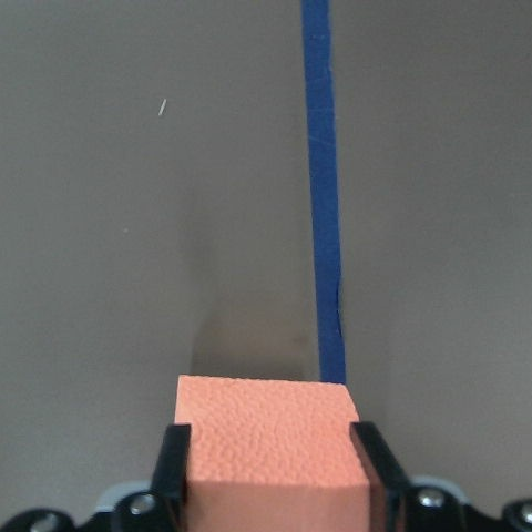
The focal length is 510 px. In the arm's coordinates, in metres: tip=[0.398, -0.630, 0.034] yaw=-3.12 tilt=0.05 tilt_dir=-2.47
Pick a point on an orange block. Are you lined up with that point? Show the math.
Orange block: pixel (270, 449)
Spot straight below the gripper: (270, 453)
Gap right in the picture ≈ -0.001 m
Gap up in the picture ≈ 0.010 m
Picture right, in the arm's axes = (cos(yaw), sin(yaw)) = (cos(-3.12), sin(-3.12)) = (-1.000, -0.022)
Picture up, in the arm's axes = (-sin(yaw), cos(yaw)) = (0.022, -1.000)
Move = gap right × picture right + gap up × picture up = -0.001 × (-1.000, -0.022) + 0.010 × (0.022, -1.000) = (0.001, -0.010) m
Target = tip + move = (0.398, -0.630) + (0.001, -0.010) = (0.399, -0.640) m
Length of the move = √(0.001² + (-0.010)²) = 0.010 m
Lined up (within 0.02 m)? 0.010 < 0.02, so yes
